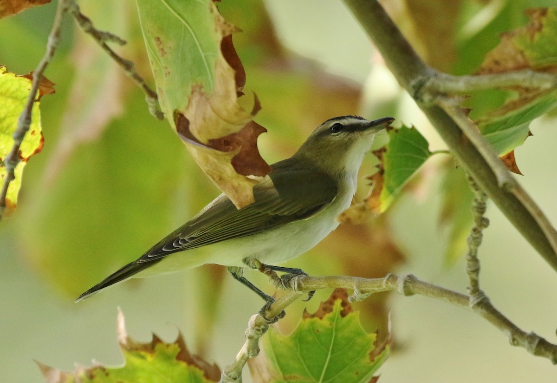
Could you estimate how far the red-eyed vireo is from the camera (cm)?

The camera sees the red-eyed vireo at a depth of 35.4 cm.

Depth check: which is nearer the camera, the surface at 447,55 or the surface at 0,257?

Looking at the surface at 447,55 and the surface at 0,257, what sits nearer the lens is the surface at 447,55.

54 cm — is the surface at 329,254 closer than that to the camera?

yes

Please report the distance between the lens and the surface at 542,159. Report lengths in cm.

Along the camera's viewing axis, the surface at 542,159 is 42.9 cm out.

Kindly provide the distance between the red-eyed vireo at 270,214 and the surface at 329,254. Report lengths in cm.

The red-eyed vireo at 270,214 and the surface at 329,254 sit about 3.5 cm from each other.

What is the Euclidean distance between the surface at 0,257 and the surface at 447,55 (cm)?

The surface at 0,257 and the surface at 447,55 are 21.7 cm apart.

